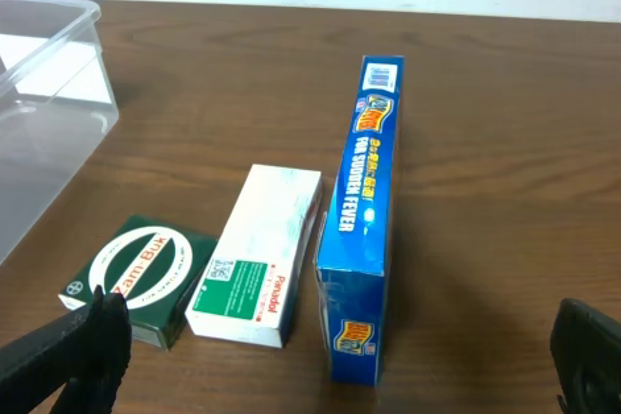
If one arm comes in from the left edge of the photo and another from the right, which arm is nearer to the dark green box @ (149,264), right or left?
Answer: left
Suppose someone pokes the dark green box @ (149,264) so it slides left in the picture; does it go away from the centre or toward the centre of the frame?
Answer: away from the centre
